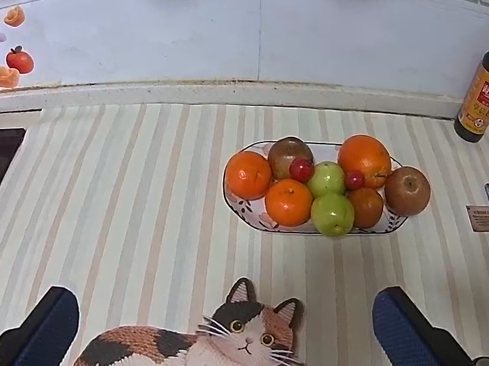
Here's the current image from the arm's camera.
Is the orange label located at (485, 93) found to the left or right of the large orange located at (249, 168) in this wrist-cam image? Answer in JSON. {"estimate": "right"}
Moving the large orange located at (249, 168) horizontally to reach the smaller green apple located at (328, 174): right or left? Answer in JSON. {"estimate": "right"}
Is the large orange located at (249, 168) too wide to be grasped by fingers that can open only to 10 centimeters? Answer in JSON. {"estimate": false}
Picture-wise, is the orange label up or down from the large orange located at (249, 168)? Answer in JSON. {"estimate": "up"}
Measured from the smaller green apple, is the orange label up or down in the camera frame? Answer in JSON. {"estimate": "up"}
